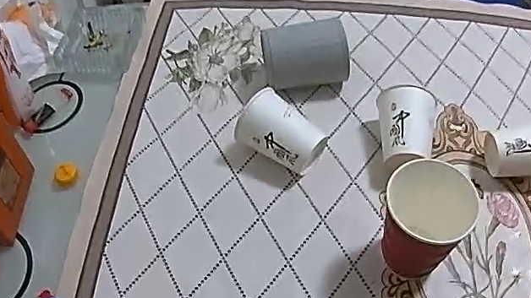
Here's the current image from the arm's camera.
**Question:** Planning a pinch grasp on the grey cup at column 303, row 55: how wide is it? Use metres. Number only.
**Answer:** 0.108

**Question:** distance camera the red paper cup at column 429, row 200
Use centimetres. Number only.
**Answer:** 45.1

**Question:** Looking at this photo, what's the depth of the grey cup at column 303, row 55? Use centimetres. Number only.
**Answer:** 62.7

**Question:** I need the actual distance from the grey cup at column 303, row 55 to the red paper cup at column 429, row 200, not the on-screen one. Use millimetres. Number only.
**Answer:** 265

